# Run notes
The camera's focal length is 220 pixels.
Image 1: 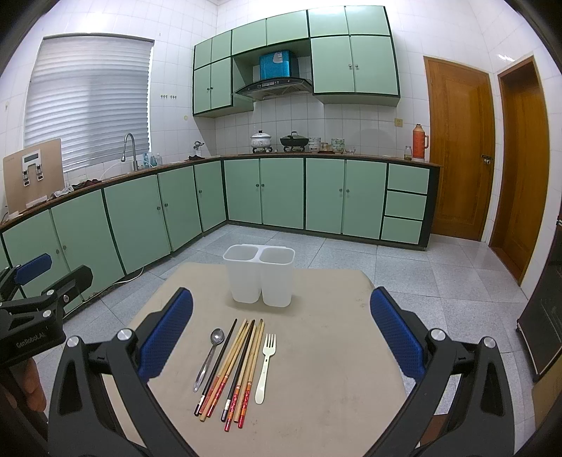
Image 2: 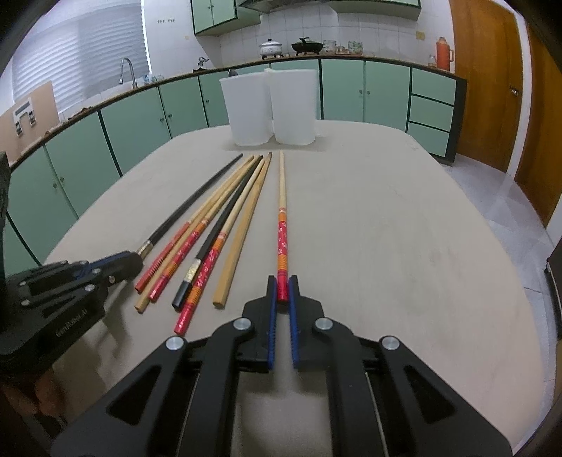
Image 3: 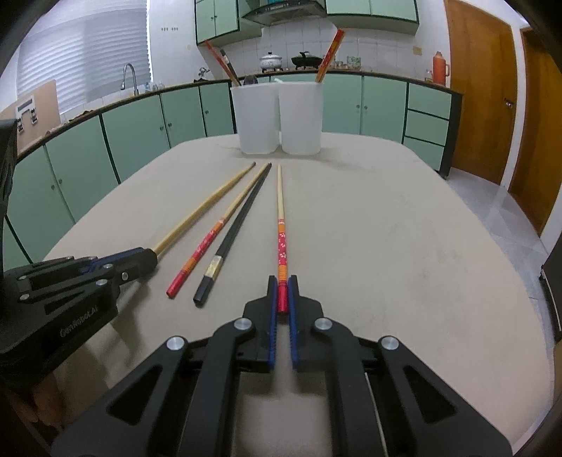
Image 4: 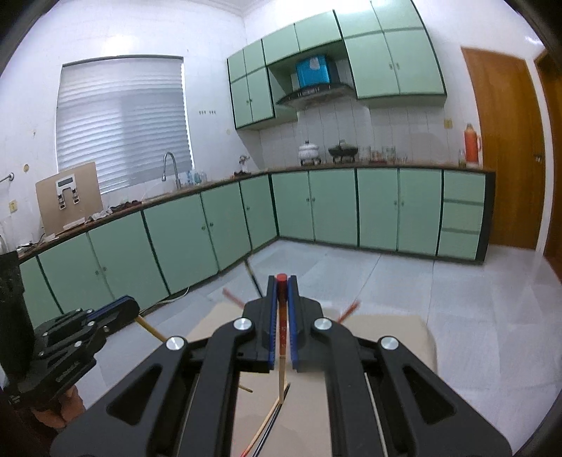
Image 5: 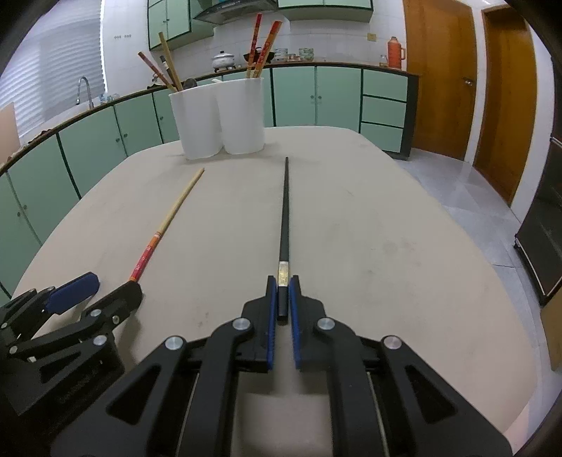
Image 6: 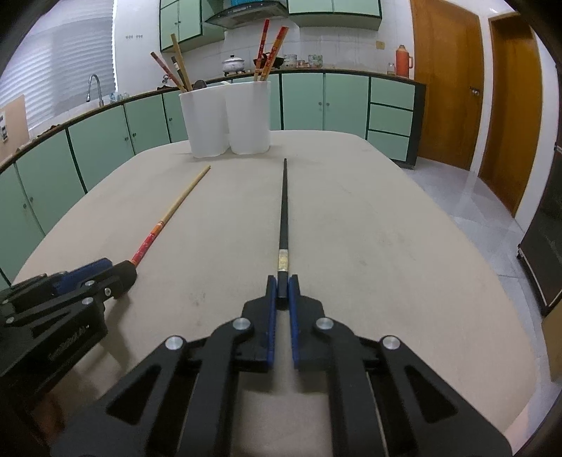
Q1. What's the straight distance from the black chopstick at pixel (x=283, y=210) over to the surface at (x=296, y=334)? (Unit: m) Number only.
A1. 0.13

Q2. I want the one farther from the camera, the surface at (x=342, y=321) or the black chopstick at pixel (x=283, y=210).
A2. black chopstick at pixel (x=283, y=210)

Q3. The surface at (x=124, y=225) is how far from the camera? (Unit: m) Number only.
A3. 0.19

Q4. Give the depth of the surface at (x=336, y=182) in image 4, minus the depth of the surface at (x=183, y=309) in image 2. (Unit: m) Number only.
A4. 1.70

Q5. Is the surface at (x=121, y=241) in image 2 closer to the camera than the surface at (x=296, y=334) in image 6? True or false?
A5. False

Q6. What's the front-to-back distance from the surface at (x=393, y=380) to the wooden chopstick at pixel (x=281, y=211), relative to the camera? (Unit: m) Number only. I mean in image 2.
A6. 0.14

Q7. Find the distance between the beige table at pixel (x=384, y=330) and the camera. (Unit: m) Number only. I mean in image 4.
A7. 0.42

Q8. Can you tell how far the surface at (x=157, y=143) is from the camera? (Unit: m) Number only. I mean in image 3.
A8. 1.33

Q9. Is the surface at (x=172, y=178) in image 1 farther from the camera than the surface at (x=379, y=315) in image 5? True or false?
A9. True

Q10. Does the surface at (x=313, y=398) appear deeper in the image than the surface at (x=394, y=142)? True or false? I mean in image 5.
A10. False

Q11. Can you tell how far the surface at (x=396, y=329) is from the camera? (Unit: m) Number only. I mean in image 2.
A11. 0.10

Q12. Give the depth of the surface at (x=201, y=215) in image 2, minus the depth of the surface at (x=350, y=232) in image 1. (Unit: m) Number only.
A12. -1.73

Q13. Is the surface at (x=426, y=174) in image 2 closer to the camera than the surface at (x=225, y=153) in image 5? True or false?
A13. True

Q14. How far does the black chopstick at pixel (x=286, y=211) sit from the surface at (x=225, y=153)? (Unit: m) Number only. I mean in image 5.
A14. 0.21

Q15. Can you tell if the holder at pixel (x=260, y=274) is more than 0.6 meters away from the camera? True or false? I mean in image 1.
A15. False

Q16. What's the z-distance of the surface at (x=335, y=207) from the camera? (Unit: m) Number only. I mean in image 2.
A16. 0.19

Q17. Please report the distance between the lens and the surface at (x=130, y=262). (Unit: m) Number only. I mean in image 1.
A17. 1.35

